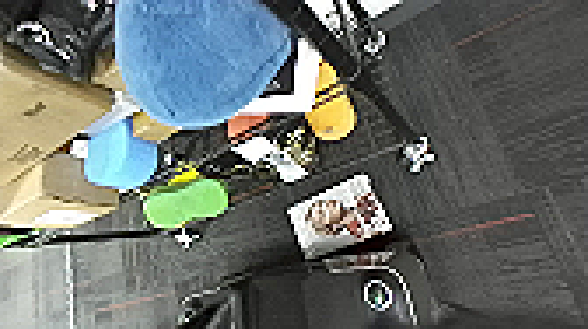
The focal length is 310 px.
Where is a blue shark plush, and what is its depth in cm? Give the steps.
Pixel: (204, 47)
Edges: (120, 64), (281, 64)
Size in pixels = 281 - 120 = 161 px
Physical size ≈ 13.6 cm
Distance from the camera = focal length × physical size / size in pixels = 310 × 13.6 / 161 = 26.2 cm
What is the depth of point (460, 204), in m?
0.798
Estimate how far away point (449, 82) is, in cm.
83.8
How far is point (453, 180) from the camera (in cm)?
81.1
